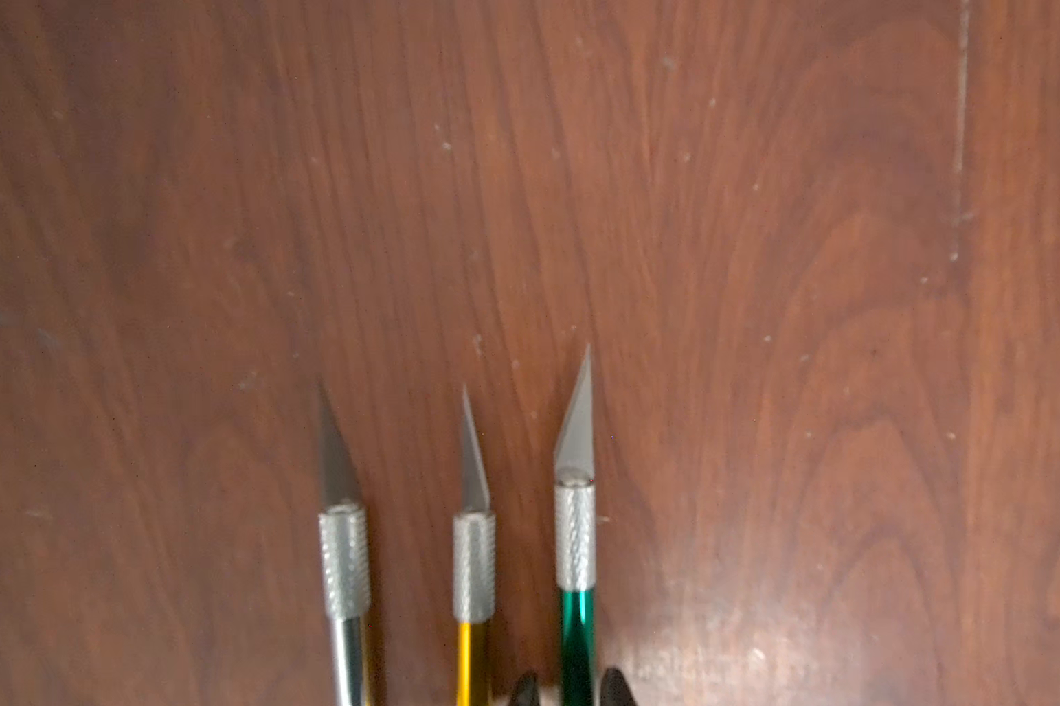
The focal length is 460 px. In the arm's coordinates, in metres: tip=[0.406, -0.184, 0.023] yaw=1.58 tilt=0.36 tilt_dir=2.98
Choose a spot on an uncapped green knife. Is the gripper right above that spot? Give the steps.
Uncapped green knife: at (576, 624)
Going straight down, the gripper lands at: (573, 674)
Gap right in the picture ≈ 0.000 m
Gap up in the picture ≈ 0.011 m
Picture right, in the arm's axes = (cos(yaw), sin(yaw)) = (cos(1.58), sin(1.58)) = (-0.009, 1.000)
Picture up, in the arm's axes = (-sin(yaw), cos(yaw)) = (-1.000, -0.009)
Move = gap right * picture right + gap up * picture up = 0.000 * (-0.009, 1.000) + 0.011 * (-1.000, -0.009) = (-0.011, 0.000) m
Target = tip + move = (0.406, -0.184) + (-0.011, 0.000) = (0.395, -0.184) m
Length of the move = sqrt((-0.011)^2 + 0.000^2) = 0.011 m
Lined up (within 0.02 m)? 0.011 < 0.02, so yes
